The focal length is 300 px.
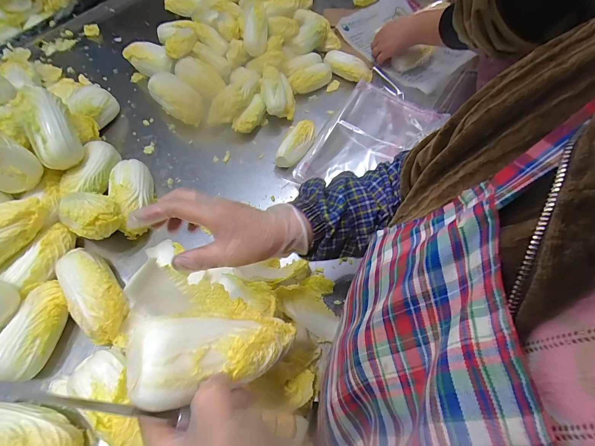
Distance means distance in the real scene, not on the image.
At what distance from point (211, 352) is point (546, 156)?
25.1cm

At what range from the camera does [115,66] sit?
79.0 centimetres

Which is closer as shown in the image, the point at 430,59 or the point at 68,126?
the point at 68,126

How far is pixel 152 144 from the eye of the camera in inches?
26.18

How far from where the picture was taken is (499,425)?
13.2 cm

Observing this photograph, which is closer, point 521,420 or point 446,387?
point 521,420

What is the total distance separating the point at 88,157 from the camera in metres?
0.567

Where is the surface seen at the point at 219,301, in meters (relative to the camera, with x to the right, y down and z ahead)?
(-0.084, 0.085, 0.326)

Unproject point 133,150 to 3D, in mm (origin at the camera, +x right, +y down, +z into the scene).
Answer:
(-363, -162, 668)

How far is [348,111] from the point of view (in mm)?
662

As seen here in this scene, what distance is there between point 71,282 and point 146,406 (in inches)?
13.07

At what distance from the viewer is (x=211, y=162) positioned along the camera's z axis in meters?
0.651

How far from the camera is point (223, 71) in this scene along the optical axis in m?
0.726

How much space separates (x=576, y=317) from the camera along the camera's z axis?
0.137 meters

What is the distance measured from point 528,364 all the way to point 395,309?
0.232 feet

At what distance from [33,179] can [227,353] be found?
510 millimetres

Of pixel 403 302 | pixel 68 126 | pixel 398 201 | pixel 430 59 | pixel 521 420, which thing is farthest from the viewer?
pixel 430 59

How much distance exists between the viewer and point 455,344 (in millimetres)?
156

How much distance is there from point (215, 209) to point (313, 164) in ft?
1.072

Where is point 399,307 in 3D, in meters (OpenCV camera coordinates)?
(0.066, 0.055, 0.196)

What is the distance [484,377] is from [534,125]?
148 millimetres

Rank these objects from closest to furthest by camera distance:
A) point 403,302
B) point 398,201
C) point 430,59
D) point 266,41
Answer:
1. point 403,302
2. point 398,201
3. point 266,41
4. point 430,59

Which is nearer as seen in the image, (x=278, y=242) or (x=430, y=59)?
(x=278, y=242)
